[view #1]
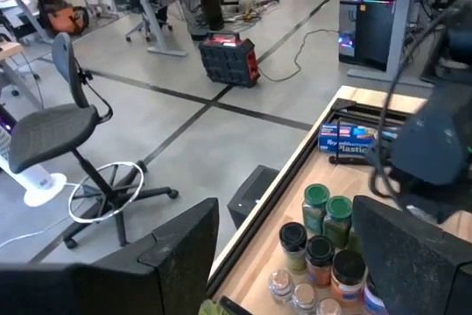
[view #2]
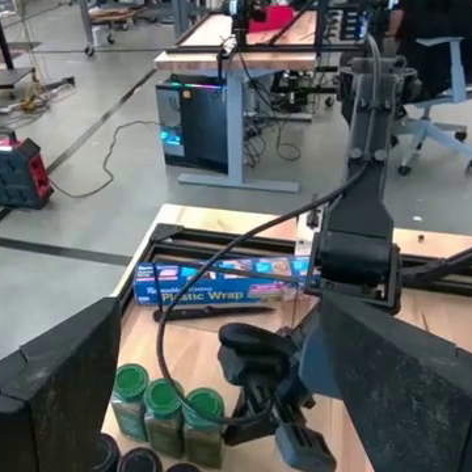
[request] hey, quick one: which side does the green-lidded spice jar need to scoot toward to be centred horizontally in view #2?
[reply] right
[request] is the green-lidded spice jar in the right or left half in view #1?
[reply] right
